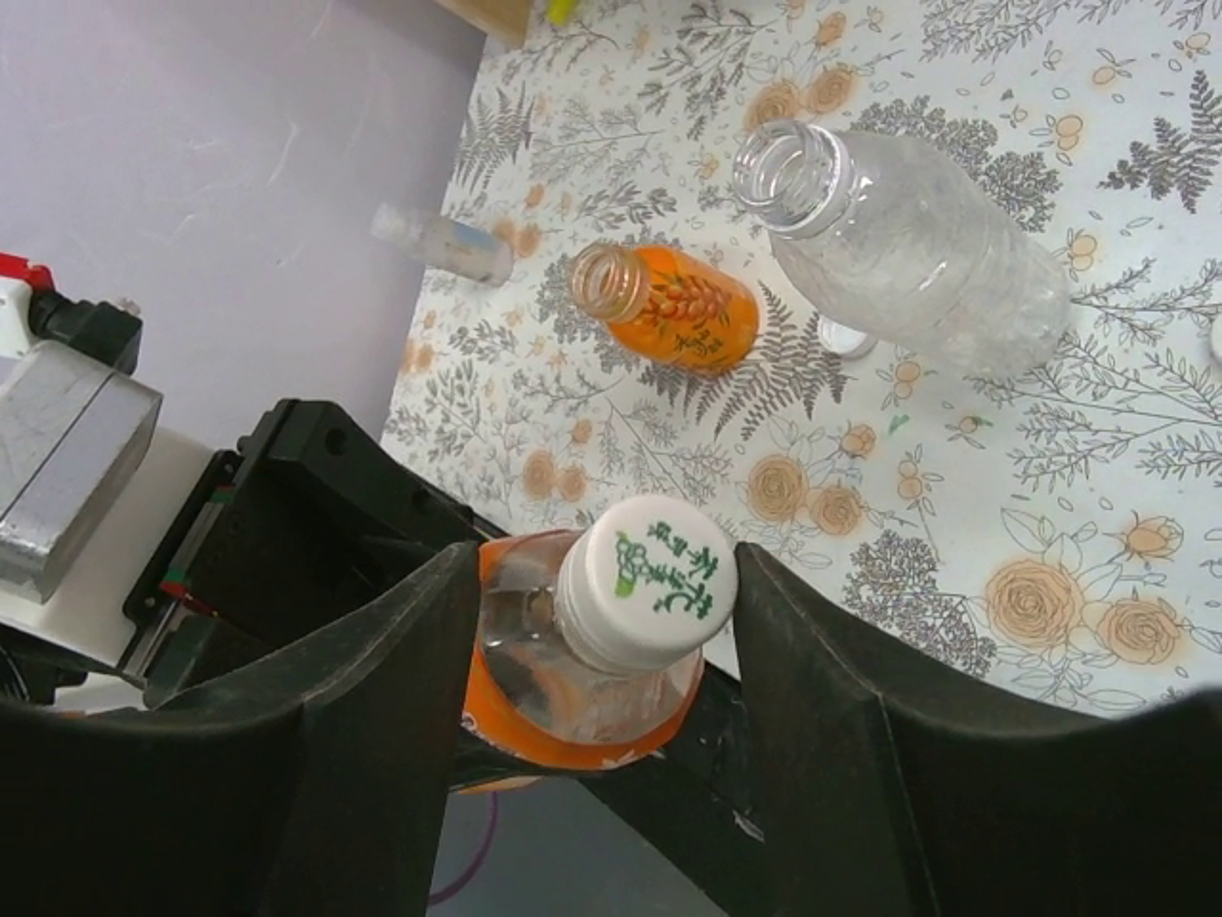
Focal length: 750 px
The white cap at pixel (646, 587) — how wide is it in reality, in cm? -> Approximately 3.6 centimeters
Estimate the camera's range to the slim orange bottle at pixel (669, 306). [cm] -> Approximately 40.7 centimeters
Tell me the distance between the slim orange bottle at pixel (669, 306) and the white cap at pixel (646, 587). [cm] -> Approximately 29.5 centimeters
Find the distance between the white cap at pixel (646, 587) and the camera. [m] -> Approximately 0.134 meters
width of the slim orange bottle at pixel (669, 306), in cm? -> Approximately 5.9 centimeters
